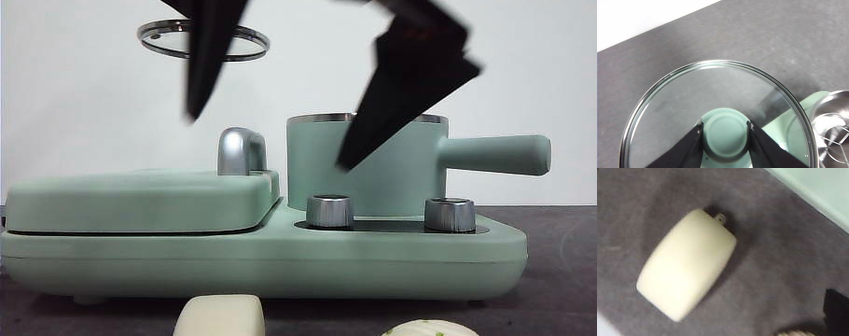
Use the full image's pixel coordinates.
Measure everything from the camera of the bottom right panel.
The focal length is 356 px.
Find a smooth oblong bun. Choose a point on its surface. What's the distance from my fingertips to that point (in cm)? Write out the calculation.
Where the fingertips would meet: pixel (697, 302), depth: about 12.3 cm
Smooth oblong bun: pixel (686, 262), depth: about 19.2 cm
Forward = object depth - fingertip depth = 19.2 - 12.3 = 6.9 cm
Right of the fingertips: about -0.5 cm
Down from the fingertips: about -0.5 cm
Straight-line distance = sqrt(forward^2 + right^2 + down^2) = sqrt(6.9^2 + (-0.5)^2 + (-0.5)^2) = 6.9 cm
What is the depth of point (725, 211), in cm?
23.0
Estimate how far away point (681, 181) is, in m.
0.237
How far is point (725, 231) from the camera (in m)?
0.210
